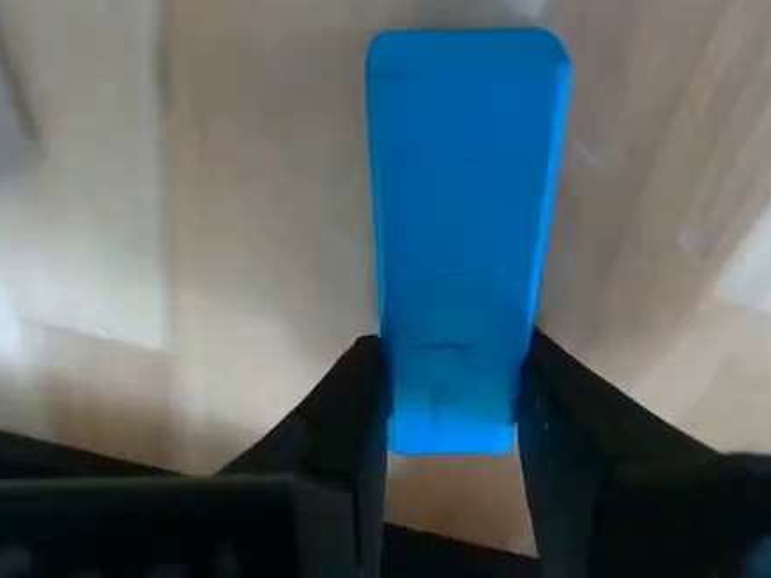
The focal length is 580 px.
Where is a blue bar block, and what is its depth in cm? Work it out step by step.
Location: (465, 207)
Edges: (375, 241), (547, 241)
Apparent span = 547 - 375 = 172 px
Actual span ~ 2.3 cm
Distance = focal length * actual span / apparent span = 580 * 2.3 / 172 = 7.8 cm
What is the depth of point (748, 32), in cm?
7.4
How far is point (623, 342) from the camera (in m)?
0.11
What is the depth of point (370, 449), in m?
0.07
